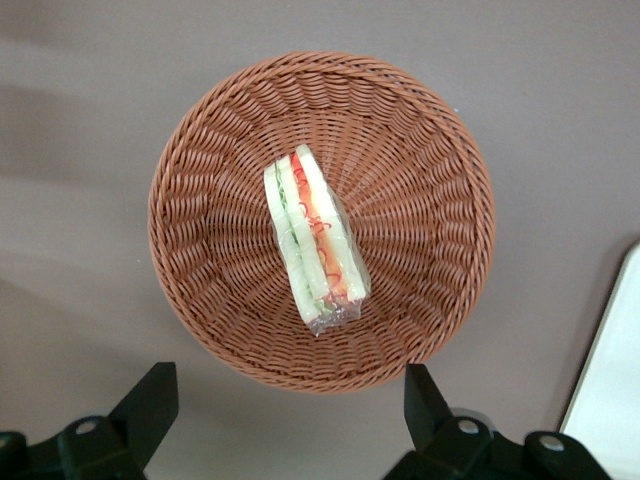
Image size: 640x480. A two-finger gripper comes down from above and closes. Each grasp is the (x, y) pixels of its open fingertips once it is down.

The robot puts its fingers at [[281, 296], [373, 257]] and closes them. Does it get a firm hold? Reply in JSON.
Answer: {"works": true}

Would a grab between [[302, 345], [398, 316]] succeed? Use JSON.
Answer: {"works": false, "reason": "slips"}

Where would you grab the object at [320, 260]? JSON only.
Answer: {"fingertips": [[267, 277], [374, 243]]}

